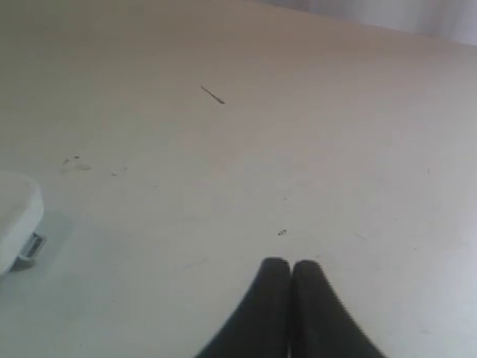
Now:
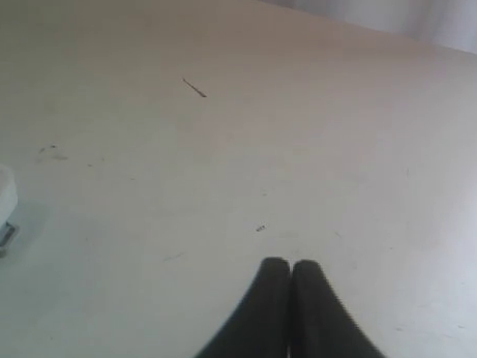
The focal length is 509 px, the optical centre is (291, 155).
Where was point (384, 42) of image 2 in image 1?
[400, 42]
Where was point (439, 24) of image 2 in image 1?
[455, 21]
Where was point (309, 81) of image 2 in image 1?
[326, 83]
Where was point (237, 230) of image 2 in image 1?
[258, 234]
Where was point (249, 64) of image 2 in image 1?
[265, 69]
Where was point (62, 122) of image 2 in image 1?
[84, 133]
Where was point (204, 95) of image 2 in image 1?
[221, 102]
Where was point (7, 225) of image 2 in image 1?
[35, 235]
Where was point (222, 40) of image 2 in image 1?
[238, 46]
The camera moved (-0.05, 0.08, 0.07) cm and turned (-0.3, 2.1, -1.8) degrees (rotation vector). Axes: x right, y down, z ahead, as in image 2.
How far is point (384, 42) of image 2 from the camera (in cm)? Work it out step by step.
Match in image 1: (400, 42)
Lens distortion: small
Without the rotation = (400, 42) rotated by (0.3, -2.1, 1.8) degrees = (384, 43)
Shift in y = 43 - 42 = 1 px, too small to triangulate
Depth by eye ≈ 64.4 cm
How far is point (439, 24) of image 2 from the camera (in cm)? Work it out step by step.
Match in image 1: (455, 21)
Lens distortion: small
Without the rotation = (455, 21) rotated by (0.3, -2.1, 1.8) degrees = (439, 25)
Shift in y = 25 - 24 = 1 px, too small to triangulate
Depth by eye ≈ 67.4 cm
